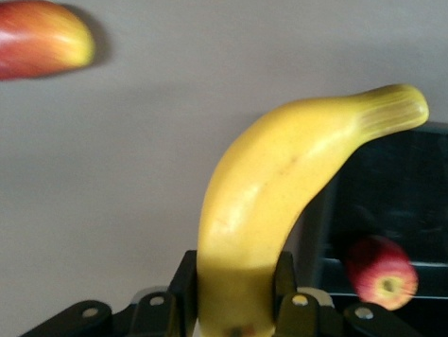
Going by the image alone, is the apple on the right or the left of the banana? right
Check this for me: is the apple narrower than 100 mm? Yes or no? yes
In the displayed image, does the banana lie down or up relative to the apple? up
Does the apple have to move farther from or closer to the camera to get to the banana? closer
